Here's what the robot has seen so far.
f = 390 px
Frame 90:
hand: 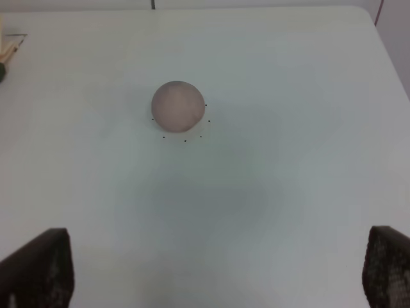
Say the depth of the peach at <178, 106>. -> I'd estimate 19 in.
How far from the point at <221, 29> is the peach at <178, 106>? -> My estimate is 10 in.
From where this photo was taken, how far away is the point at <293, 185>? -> Close to 18 in.
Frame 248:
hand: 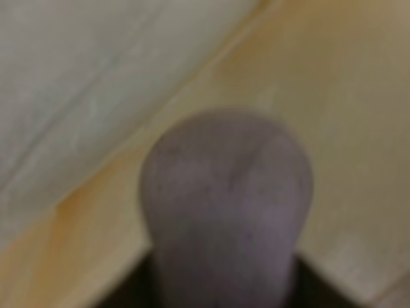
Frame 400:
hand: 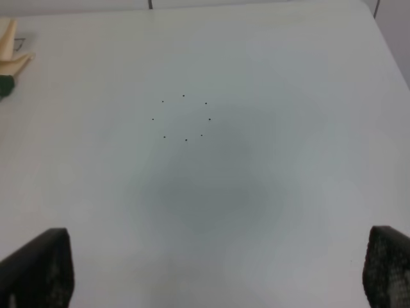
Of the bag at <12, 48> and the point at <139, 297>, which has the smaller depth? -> The point at <139, 297> is closer to the camera.
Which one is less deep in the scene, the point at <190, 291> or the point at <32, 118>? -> Pretty sure it's the point at <190, 291>.
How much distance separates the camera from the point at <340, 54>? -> I'd say 24 in.
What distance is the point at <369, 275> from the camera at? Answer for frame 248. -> The depth is 9 in.
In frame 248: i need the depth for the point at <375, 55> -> It's about 10 in away.
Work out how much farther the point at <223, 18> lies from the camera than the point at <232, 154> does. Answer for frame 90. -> Roughly 8 in farther from the camera.
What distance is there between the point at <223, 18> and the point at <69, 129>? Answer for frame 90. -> Best guess: 13 in.
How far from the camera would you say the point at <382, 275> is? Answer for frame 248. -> Maybe 8 in.
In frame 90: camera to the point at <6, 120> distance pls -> Close to 20 in.
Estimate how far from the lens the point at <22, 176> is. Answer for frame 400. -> Maybe 18 in.
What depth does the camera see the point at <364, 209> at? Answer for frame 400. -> The depth is 17 in.
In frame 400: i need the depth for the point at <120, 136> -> Around 20 in.
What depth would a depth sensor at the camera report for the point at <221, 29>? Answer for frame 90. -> About 26 in from the camera.
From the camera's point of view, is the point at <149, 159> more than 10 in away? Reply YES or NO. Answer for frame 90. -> YES
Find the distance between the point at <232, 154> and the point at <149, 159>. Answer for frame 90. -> approx 4 in
